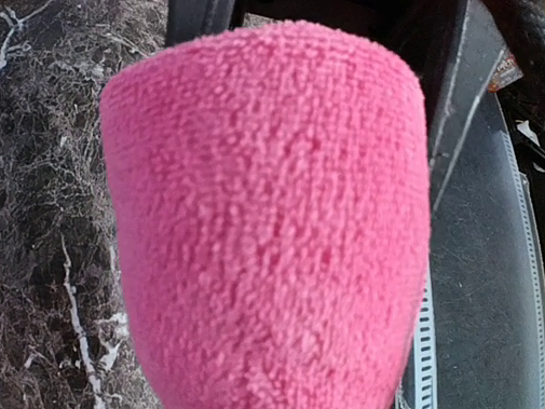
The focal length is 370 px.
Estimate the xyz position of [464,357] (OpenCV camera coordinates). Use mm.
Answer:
(233, 190, 386)

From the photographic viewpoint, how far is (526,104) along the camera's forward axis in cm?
70.1

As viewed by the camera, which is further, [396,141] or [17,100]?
[17,100]

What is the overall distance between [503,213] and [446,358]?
0.301m

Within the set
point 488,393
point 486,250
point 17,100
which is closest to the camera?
point 17,100

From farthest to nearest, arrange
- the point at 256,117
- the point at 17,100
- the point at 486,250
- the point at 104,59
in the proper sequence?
the point at 486,250 > the point at 104,59 > the point at 17,100 > the point at 256,117

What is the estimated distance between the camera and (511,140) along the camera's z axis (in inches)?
25.92

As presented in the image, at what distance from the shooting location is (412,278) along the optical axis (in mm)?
58

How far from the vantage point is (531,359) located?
47.8 cm

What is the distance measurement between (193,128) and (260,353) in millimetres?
32

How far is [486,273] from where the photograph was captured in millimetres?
458

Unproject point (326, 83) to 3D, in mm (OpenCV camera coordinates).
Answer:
(7, -17, 49)

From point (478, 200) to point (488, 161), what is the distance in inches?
4.30

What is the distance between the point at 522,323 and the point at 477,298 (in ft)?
0.522

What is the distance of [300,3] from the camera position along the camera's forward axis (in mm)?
109

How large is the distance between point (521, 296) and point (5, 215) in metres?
0.676

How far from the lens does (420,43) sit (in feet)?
0.287

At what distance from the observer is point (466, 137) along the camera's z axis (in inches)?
21.35

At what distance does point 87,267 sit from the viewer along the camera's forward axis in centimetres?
22.6

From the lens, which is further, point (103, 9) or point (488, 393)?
point (488, 393)

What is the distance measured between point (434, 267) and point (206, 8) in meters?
0.409

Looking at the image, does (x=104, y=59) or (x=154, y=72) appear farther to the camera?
(x=104, y=59)

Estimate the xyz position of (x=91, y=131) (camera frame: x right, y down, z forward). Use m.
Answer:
(-0.137, -0.054, 0.253)
